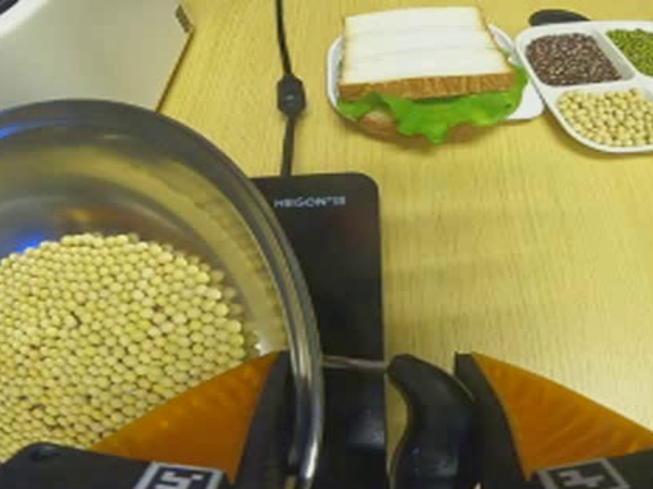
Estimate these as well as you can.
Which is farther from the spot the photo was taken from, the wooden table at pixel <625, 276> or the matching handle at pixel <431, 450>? The wooden table is further.
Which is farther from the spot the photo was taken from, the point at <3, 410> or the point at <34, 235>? The point at <34, 235> is further.
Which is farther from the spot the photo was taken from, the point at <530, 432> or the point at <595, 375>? The point at <595, 375> is further.
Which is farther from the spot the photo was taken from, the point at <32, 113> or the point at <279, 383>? The point at <32, 113> is further.
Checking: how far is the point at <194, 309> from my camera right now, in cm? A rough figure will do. It's roughly 20 centimetres from the lens.
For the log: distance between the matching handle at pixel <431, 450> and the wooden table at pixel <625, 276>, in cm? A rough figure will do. About 17 centimetres.
